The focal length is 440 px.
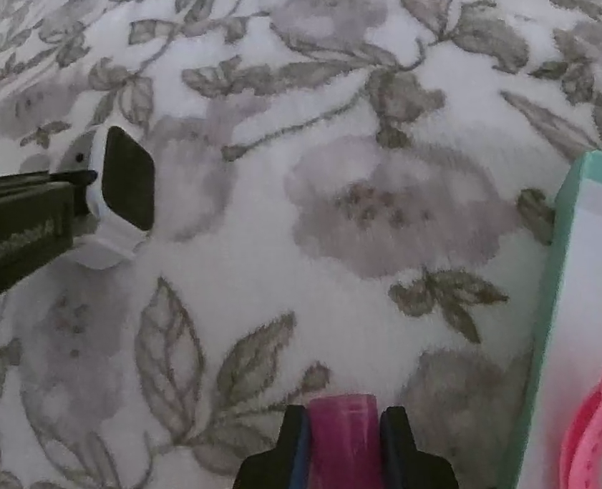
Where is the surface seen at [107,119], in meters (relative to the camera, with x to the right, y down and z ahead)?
(-0.093, -0.062, 0.192)

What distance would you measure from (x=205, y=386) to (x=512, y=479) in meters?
0.094

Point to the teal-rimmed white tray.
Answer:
[550, 264]

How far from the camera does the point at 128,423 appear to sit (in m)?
0.132

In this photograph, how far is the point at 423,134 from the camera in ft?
0.503

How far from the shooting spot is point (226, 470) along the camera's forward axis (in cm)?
12.0

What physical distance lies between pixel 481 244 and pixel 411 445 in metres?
0.072

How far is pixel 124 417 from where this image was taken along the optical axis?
133mm

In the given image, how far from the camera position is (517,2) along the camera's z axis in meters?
0.180

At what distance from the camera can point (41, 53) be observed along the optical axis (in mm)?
243

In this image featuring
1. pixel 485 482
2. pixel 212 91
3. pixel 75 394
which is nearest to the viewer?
pixel 485 482

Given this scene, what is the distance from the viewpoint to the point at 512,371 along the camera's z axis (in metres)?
0.117

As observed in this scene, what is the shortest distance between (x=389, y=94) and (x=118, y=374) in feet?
0.468

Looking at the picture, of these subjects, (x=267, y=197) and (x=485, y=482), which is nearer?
(x=485, y=482)

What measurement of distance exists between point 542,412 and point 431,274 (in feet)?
0.180

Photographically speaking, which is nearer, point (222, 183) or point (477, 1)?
point (222, 183)

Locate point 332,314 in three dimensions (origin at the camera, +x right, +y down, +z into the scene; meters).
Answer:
(0.010, 0.022, 0.134)

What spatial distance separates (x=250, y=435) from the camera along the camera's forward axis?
0.406ft
